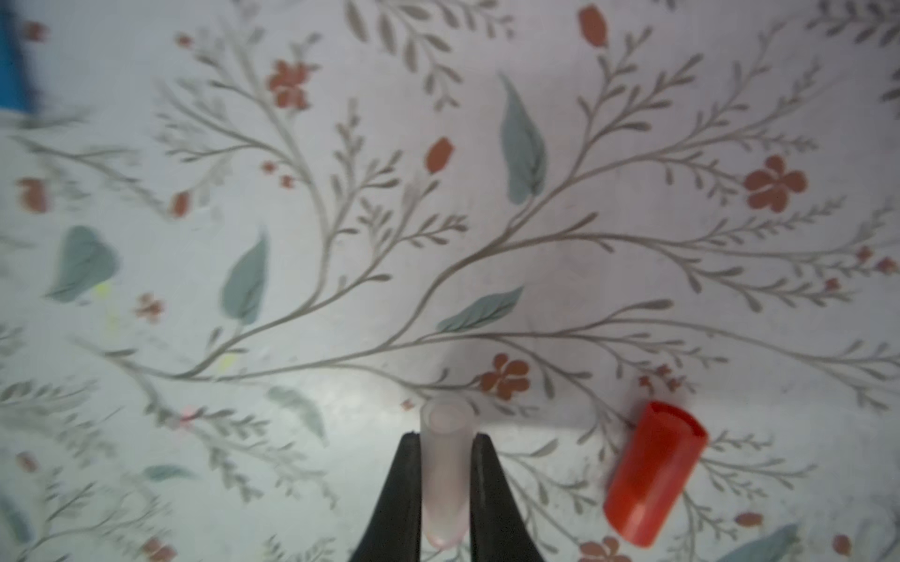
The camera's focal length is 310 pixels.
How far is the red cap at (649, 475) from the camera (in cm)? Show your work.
True size ≈ 4.1 cm
Endpoints: (619, 533), (684, 411)
Apparent size = √((684 − 619)² + (533 − 411)²) = 138 px
Depth = focal length × true size / apparent size = 310 × 4.1 / 138 = 9.2 cm
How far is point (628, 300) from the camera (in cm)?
9.5
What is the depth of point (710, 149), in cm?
8.6
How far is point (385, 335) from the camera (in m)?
0.104
